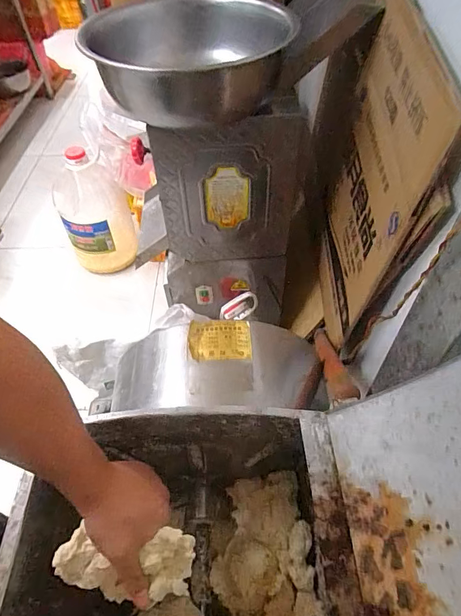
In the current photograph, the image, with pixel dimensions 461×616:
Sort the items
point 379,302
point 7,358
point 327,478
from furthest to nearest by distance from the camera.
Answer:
point 379,302, point 327,478, point 7,358

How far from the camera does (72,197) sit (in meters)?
1.464

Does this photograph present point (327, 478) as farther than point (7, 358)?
Yes

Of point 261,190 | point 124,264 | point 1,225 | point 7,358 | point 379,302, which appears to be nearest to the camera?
point 7,358

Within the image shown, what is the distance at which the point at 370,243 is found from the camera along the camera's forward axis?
74.3 cm

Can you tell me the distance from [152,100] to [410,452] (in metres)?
0.613

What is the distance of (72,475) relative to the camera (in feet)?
1.262

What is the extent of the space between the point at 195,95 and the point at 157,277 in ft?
3.684

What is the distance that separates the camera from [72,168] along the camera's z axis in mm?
1401

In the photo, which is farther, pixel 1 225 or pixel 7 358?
pixel 1 225

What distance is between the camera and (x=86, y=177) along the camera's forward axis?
1430mm

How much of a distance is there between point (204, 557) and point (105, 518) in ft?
0.817

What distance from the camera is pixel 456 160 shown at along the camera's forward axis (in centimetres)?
49.6

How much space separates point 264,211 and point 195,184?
0.177 meters

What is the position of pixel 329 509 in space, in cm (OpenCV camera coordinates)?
(10.1, 20.5, 40.8)

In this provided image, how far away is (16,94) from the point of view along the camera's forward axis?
85.09 inches

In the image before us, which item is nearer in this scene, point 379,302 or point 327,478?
point 327,478

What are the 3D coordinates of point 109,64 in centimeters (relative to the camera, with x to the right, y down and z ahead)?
(-18.7, -37.3, 61.6)

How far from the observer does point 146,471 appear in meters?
0.465

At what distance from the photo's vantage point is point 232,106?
676 millimetres

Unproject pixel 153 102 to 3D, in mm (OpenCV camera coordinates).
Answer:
(-123, -328, 643)

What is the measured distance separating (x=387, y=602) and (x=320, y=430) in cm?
16.4

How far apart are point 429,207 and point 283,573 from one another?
51.6 cm
